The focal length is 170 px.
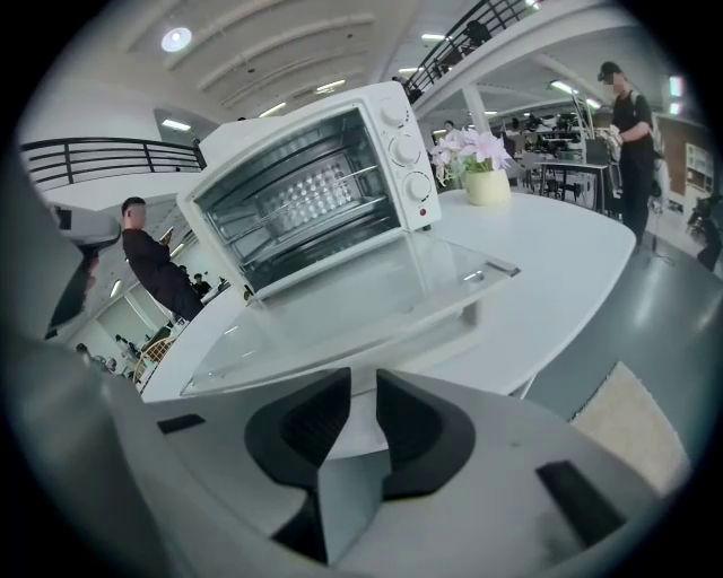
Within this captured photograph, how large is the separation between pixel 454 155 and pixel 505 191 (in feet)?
0.503

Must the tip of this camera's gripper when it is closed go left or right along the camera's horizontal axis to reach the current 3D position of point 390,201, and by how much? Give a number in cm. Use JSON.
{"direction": "right", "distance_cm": 5.7}

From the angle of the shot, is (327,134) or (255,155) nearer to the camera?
(255,155)

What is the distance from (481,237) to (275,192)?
20.18 inches

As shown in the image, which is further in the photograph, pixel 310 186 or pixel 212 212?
pixel 310 186

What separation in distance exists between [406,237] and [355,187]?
0.296 m

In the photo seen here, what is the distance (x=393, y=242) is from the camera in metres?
0.302

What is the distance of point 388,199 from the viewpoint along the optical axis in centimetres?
29.0

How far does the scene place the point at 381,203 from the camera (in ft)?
0.977

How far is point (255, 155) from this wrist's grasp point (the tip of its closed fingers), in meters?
0.327

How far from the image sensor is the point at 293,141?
22.8cm

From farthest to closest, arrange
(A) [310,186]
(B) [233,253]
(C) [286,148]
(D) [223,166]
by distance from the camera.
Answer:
(A) [310,186] → (B) [233,253] → (C) [286,148] → (D) [223,166]

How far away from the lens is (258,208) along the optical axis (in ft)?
1.413

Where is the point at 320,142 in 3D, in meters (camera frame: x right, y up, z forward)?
(-0.086, 0.287, 0.281)

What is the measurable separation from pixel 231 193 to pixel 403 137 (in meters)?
0.345

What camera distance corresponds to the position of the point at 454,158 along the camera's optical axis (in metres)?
0.289

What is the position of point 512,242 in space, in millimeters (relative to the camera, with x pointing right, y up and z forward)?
(218, 62, 199)

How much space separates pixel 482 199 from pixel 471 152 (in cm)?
11.6

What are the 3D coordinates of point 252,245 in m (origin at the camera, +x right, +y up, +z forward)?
(-0.269, 0.096, 0.370)

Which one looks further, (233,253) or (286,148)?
(233,253)

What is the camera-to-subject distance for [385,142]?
0.722 feet

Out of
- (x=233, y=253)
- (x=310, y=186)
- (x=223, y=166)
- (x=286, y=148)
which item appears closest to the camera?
(x=223, y=166)

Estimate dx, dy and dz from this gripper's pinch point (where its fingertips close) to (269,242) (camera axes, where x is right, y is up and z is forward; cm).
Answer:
(-25.9, 17.5, 34.0)

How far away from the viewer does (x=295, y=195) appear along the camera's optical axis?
0.449 metres

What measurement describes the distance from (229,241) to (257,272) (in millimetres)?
92

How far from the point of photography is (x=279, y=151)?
0.240 metres
